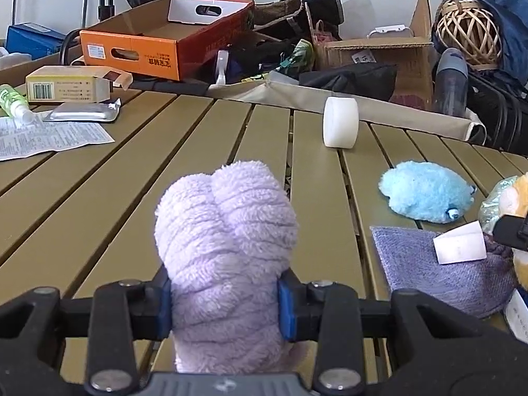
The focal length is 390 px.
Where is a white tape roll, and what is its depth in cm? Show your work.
Location: (341, 123)
Opposite edges: (338, 148), (343, 97)
Apparent span = √((343 - 338)² + (148 - 97)²) = 51 px
True span ≈ 5.9 cm
Distance from the camera = focal length · true span / apparent span = 390 · 5.9 / 51 = 45.1 cm
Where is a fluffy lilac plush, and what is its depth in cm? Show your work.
Location: (227, 239)
Opposite edges: (167, 270), (291, 265)
Apparent span = √((291 - 167)² + (270 - 265)²) = 124 px
True span ≈ 4.1 cm
Distance from the camera = focal length · true span / apparent span = 390 · 4.1 / 124 = 12.9 cm
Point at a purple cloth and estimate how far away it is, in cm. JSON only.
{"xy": [439, 270], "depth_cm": 24.2}
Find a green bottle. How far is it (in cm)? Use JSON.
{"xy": [13, 100], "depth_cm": 45.6}
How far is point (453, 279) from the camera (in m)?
0.229
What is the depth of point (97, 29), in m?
0.716
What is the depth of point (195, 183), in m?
0.145
